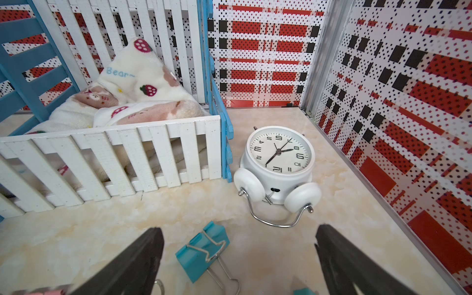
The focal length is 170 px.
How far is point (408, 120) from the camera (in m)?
0.272
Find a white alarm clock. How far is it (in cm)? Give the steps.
Position in the image: (272, 176)
Edges: (234, 182), (312, 170)
Size in pixels = sqrt((312 - 234)**2 + (182 - 170)**2) = 79 px
Physical size ~ 10.5 cm
Distance = focal length * physical size / size in pixels = 170 * 10.5 / 79 = 22.6 cm
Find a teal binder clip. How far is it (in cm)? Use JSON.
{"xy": [205, 247], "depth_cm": 17.1}
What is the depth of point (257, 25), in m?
0.395
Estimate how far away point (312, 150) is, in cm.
24.5
